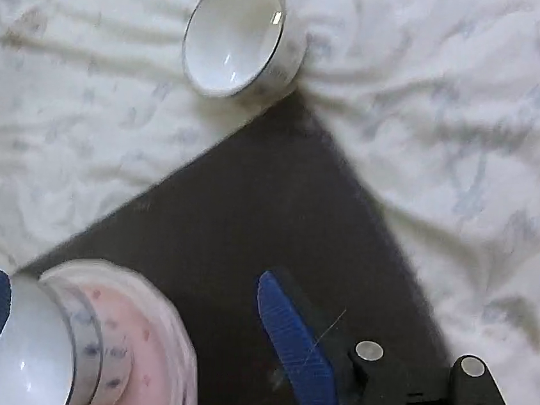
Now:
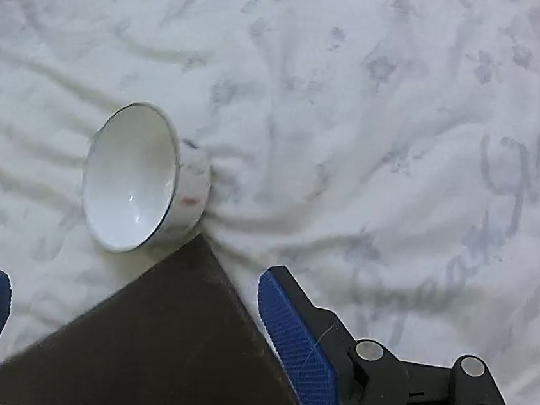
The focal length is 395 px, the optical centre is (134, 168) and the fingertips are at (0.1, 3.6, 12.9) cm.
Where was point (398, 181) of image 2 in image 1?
[470, 45]
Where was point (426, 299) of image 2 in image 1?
[503, 136]
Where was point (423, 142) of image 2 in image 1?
[487, 19]
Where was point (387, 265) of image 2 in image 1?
[467, 106]
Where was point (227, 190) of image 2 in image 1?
[320, 51]
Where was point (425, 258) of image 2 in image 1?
[499, 103]
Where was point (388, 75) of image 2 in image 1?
out of view
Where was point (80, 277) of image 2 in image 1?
[174, 137]
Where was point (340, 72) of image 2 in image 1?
out of view
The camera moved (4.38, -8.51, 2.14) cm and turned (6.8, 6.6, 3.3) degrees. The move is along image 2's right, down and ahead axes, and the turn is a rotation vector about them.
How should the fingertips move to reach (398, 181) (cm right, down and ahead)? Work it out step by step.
Same point in image 1: (470, 45)
Lens distortion: too large to triangulate
Depth by eye ≈ 21.3 cm
Right of the camera ≈ 17.1 cm
Down from the camera ≈ 0.8 cm
Offset = (right, down, depth) − fingertips = (17.1, 0.8, 21.3) − (0.1, 3.6, 12.9) = (17.0, -2.8, 8.4) cm
Between the fingers? no
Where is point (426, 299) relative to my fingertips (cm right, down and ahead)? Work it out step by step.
Same point in image 1: (503, 136)
Lens distortion: too large to triangulate
Depth by eye ≈ 17.0 cm
Right of the camera ≈ 16.7 cm
Down from the camera ≈ 7.5 cm
Offset = (right, down, depth) − fingertips = (16.7, 7.5, 17.0) − (0.1, 3.6, 12.9) = (16.6, 3.9, 4.1) cm
Between the fingers? no
